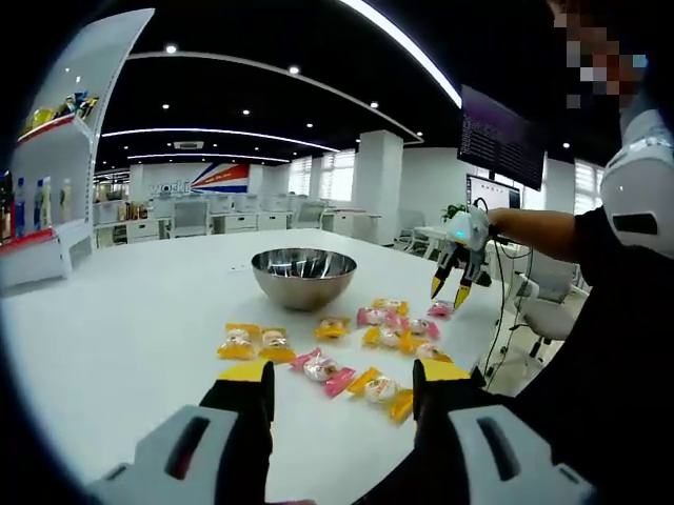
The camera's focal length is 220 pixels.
If the camera's axes are x right, y down, z forward, what are the coordinates of the pink packet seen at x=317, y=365 relative to the camera, in mm?
(-31, 131, 243)

